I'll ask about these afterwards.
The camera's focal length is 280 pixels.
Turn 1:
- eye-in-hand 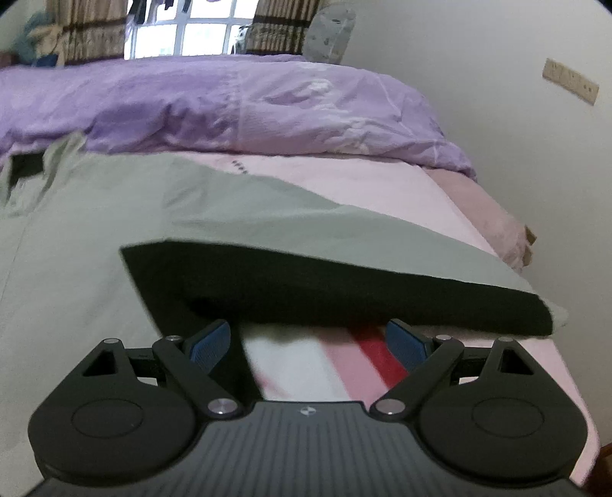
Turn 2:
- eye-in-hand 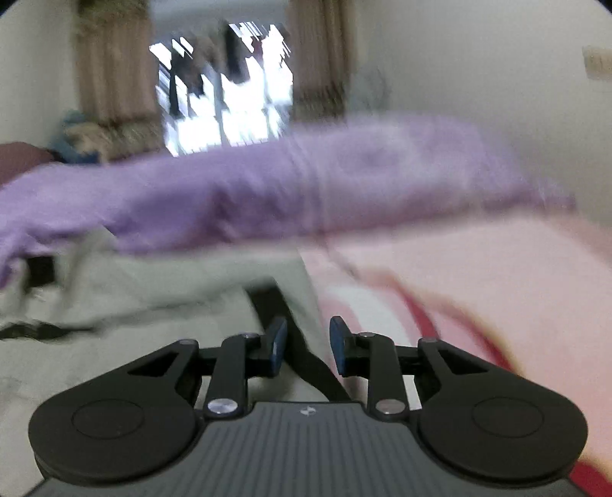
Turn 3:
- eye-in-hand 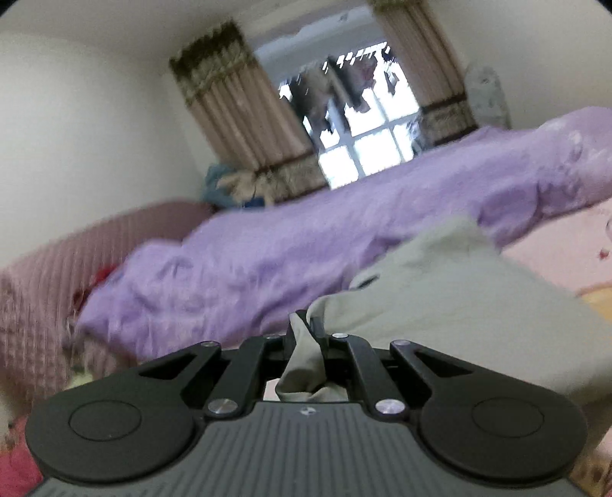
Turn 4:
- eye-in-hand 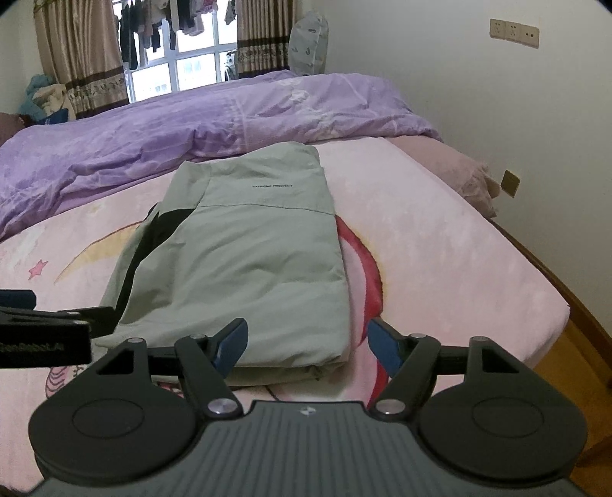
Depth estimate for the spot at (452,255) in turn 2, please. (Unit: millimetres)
Around 255 mm.
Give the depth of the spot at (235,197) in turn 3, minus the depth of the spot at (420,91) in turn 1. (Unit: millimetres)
1177 mm.
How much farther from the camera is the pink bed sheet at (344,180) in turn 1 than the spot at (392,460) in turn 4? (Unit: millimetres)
364 mm.
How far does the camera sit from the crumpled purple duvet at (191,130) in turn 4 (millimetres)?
Around 566 mm.
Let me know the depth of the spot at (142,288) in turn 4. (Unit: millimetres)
Around 270 mm.
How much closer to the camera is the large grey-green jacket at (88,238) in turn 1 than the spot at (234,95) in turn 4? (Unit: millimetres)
504 mm.
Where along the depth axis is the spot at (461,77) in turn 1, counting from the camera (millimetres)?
Around 973 mm.
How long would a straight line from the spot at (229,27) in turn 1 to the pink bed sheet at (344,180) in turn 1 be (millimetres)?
Around 3121 mm.
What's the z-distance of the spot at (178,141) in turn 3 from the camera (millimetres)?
Around 2313 mm.
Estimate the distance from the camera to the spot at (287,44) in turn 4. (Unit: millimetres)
Around 2048 mm.
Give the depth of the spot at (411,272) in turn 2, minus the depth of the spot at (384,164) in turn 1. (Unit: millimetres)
-238 mm.
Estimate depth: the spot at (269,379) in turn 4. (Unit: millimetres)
Around 234 mm.
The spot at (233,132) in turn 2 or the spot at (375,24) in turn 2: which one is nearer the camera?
The spot at (375,24) in turn 2.
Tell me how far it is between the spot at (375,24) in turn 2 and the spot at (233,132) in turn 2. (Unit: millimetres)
Around 1851 mm.
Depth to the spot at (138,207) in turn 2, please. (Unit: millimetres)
Around 314 mm.
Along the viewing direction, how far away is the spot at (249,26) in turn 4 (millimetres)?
Around 1848 mm.
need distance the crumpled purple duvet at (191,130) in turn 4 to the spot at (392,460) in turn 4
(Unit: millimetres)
Around 677 mm.
